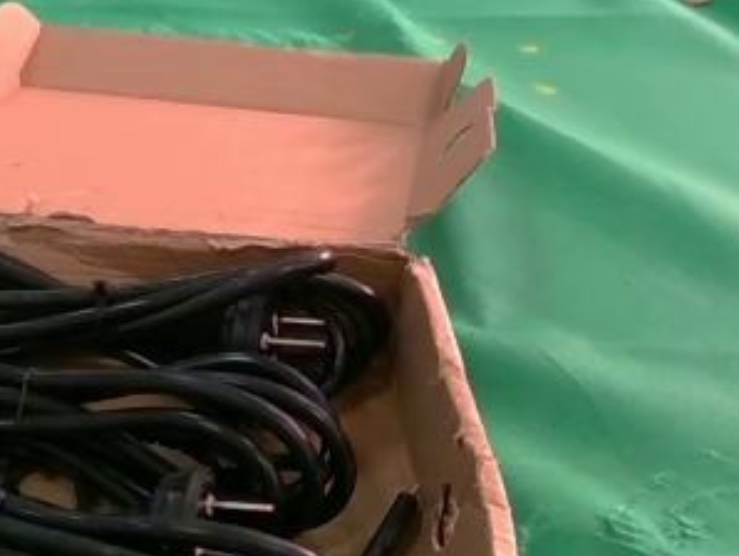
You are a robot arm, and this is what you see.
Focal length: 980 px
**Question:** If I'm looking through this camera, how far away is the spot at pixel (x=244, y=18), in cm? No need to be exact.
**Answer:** 62 cm

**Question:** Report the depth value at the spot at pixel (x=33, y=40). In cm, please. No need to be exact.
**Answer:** 54 cm

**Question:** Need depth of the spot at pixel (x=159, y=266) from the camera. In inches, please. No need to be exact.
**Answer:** 14 in

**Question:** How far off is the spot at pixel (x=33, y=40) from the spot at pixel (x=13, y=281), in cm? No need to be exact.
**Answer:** 25 cm

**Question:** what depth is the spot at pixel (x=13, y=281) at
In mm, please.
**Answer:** 333 mm

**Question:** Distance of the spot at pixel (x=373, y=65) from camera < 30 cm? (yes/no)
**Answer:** no

